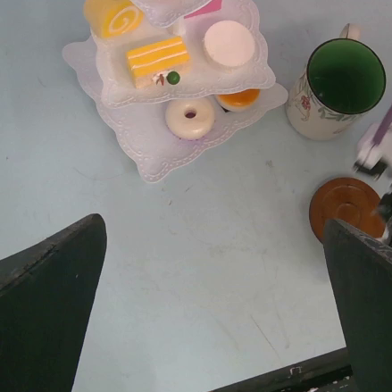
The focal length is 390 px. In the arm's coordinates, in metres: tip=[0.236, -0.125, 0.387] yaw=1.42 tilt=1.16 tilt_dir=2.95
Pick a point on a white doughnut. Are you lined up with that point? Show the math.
White doughnut: pixel (189, 118)
Spot straight below the gripper: (192, 270)
Gap right in the picture ≈ -0.007 m
Gap up in the picture ≈ 0.203 m
Picture right, in the arm's axes = (cos(yaw), sin(yaw)) = (cos(1.42), sin(1.42)) = (0.150, 0.989)
Picture up, in the arm's axes = (-sin(yaw), cos(yaw)) = (-0.989, 0.150)
Move = gap right × picture right + gap up × picture up = -0.007 × (0.150, 0.989) + 0.203 × (-0.989, 0.150) = (-0.202, 0.024) m
Target = tip + move = (0.236, -0.125) + (-0.202, 0.024) = (0.034, -0.101) m
Length of the move = √((-0.202)² + 0.024²) = 0.203 m
Lined up (within 0.02 m)? 0.203 ≥ 0.02, so no
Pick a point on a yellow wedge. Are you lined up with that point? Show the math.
Yellow wedge: pixel (159, 54)
Spot straight below the gripper: (192, 270)
Gap right in the picture ≈ -0.041 m
Gap up in the picture ≈ 0.217 m
Picture right, in the arm's axes = (cos(yaw), sin(yaw)) = (cos(1.42), sin(1.42)) = (0.150, 0.989)
Picture up, in the arm's axes = (-sin(yaw), cos(yaw)) = (-0.989, 0.150)
Move = gap right × picture right + gap up × picture up = -0.041 × (0.150, 0.989) + 0.217 × (-0.989, 0.150) = (-0.221, -0.008) m
Target = tip + move = (0.236, -0.125) + (-0.221, -0.008) = (0.015, -0.133) m
Length of the move = √((-0.221)² + (-0.008)²) = 0.221 m
Lined up (within 0.02 m)? 0.221 ≥ 0.02, so no
